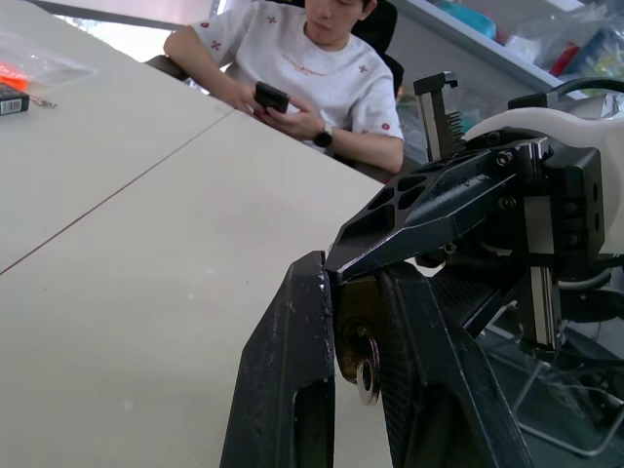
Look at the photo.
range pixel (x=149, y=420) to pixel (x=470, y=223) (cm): 17.7
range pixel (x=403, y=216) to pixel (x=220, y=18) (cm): 103.2
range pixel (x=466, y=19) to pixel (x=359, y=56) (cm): 58.8
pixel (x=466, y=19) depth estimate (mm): 1274
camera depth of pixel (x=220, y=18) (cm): 93.9
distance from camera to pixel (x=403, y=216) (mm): 94
